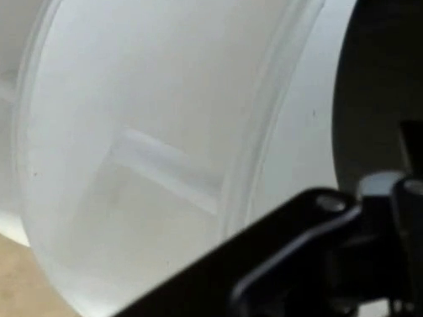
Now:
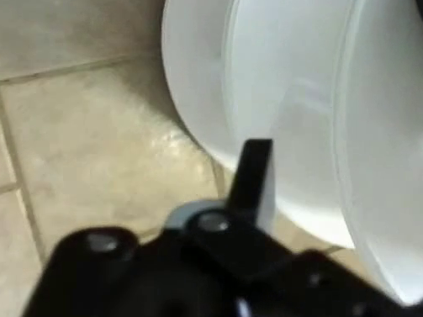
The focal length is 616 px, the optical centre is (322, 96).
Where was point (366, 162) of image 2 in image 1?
hidden
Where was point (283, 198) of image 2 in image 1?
[89, 295]
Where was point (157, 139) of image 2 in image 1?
out of view
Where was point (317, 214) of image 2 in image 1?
out of view
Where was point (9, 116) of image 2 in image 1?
out of view
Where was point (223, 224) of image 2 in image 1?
on the gripper
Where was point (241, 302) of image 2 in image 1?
on the gripper
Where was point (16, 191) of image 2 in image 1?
out of view
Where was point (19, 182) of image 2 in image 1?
out of view
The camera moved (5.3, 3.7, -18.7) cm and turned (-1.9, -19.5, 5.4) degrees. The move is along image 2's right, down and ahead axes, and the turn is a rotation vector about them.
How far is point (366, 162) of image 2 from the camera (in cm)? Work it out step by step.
In image 1: hidden, so can't triangulate
Depth: about 49.4 cm
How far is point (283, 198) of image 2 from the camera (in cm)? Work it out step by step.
In image 1: (89, 295)
Lens distortion: small
Corrected for the turn = (89, 295) rotated by (1.9, 19.5, -5.4) degrees = (327, 271)
Disparity in y = 271 - 198 = 73 px
Pixels from centre = 271 - 96 = 175 px
Depth = (focal length * move down - pixels from centre * move ahead) / disparity = (616 * 3.7 - 175 * (-18.7)) / 73 = (2279.2 - (-3272.5)) / 73 = 5551.7 / 73 = 76.1 cm
